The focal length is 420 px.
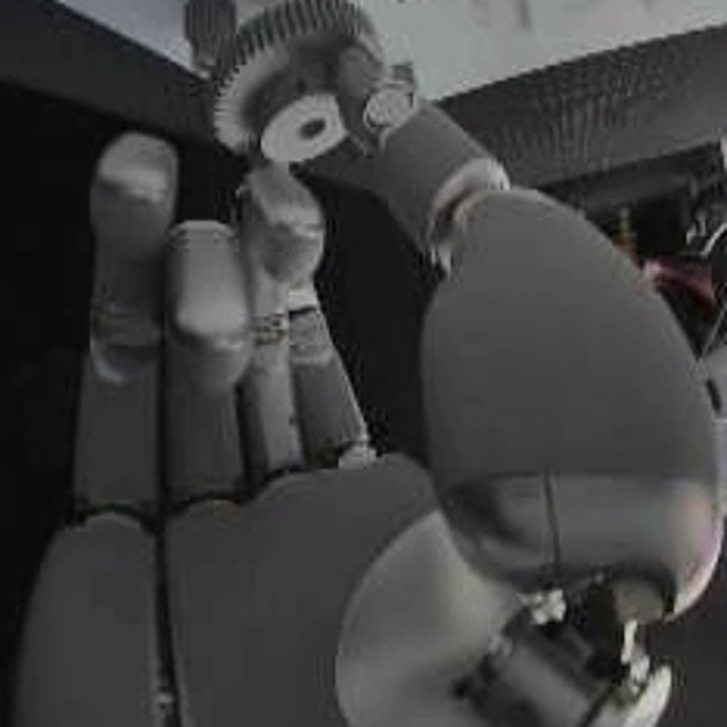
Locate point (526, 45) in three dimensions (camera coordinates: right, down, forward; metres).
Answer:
(0.094, -0.140, 0.194)

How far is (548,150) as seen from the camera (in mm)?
429

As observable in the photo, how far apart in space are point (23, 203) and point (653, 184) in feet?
5.203

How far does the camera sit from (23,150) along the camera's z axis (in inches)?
13.61

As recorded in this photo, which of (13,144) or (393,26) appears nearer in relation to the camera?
(393,26)

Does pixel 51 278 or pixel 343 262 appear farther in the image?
pixel 343 262

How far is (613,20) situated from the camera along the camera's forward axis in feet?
0.546

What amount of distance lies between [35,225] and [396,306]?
35.52 inches

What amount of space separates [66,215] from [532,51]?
1.605 feet

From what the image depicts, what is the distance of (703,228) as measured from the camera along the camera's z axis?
1.107 m

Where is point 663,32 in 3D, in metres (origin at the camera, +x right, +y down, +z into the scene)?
(0.186, -0.149, 0.178)

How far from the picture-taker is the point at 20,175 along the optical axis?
1.136 feet

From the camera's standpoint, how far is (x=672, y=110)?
331mm

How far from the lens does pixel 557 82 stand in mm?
251

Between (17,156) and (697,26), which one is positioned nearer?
(697,26)

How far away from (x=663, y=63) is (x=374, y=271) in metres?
0.857

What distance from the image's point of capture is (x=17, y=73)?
13.7 centimetres

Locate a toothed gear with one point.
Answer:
(290, 82)
